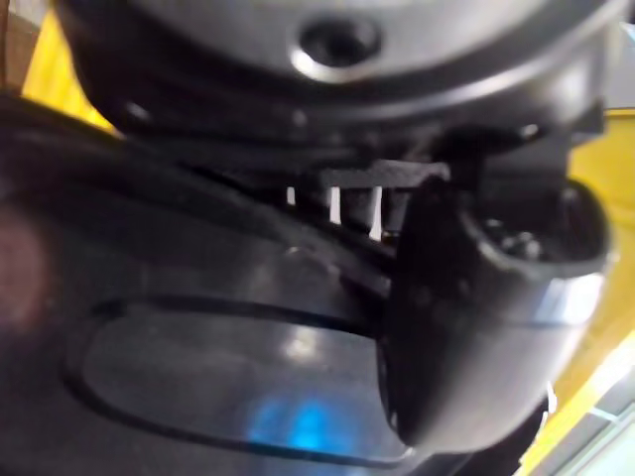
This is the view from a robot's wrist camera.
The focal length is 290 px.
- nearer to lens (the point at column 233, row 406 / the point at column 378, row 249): the point at column 378, row 249
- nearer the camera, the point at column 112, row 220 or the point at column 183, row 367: the point at column 112, row 220
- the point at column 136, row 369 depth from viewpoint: 9.2 centimeters
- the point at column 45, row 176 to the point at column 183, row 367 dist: 6.3 centimeters
